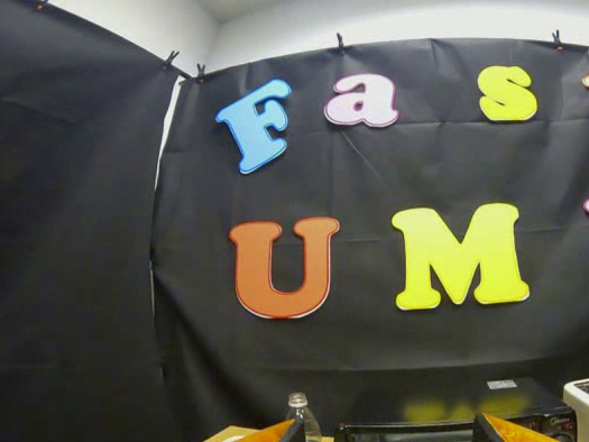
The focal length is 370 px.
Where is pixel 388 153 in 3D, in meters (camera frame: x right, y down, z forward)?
(0.250, -0.217, 0.951)

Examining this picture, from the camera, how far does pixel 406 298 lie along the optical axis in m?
0.811

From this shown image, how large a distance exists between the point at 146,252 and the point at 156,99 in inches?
22.31

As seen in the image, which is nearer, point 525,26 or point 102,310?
point 102,310

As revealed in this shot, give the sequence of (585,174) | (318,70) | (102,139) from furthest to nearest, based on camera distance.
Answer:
(318,70), (102,139), (585,174)

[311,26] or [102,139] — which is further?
[311,26]

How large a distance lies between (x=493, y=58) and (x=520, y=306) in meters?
0.918

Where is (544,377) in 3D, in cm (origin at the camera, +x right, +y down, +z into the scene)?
(57.1, 41.5, 61.2)

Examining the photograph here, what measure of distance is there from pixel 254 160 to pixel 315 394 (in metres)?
0.753

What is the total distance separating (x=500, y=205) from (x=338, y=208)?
1.412 ft

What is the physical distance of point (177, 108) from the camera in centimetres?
118.2

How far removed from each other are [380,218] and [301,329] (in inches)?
15.06

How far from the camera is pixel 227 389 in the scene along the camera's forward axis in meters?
0.887

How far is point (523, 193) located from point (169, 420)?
122.5cm

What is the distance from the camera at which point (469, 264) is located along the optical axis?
78.6 cm

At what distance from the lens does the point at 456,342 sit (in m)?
0.731

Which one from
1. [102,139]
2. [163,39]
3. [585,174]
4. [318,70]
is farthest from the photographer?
[163,39]

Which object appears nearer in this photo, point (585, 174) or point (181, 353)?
point (585, 174)

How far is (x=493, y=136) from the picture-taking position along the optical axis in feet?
2.875

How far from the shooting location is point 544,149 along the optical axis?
2.669 ft

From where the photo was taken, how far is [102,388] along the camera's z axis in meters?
0.734

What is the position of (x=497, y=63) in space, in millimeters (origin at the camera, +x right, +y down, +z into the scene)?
(615, -629, 948)

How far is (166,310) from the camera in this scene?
97.7 cm
